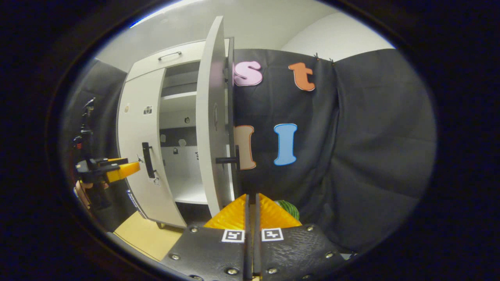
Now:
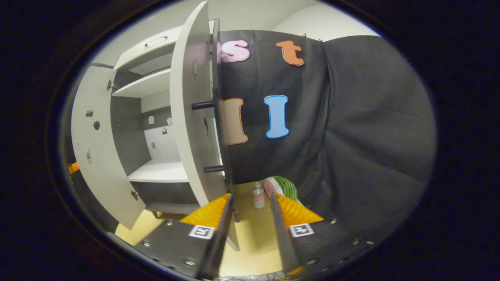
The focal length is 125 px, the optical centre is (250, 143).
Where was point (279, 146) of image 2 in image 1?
[285, 172]
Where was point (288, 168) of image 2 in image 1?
[293, 193]
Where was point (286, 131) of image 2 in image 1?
[294, 158]
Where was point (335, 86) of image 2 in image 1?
[344, 112]
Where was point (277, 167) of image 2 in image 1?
[283, 192]
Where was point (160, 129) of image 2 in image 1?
[171, 149]
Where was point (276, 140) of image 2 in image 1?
[283, 167]
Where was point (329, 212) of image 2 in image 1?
[329, 232]
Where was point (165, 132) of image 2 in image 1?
[176, 152]
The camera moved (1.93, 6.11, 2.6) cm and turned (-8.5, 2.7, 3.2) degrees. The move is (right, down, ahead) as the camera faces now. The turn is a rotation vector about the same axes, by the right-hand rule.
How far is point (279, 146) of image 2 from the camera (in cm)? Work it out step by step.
Match in image 1: (285, 172)
Lens distortion: too large to triangulate
Depth by eye: about 74.4 cm
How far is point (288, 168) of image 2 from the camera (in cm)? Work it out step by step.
Match in image 1: (293, 193)
Lens distortion: too large to triangulate
Depth by eye: about 80.8 cm
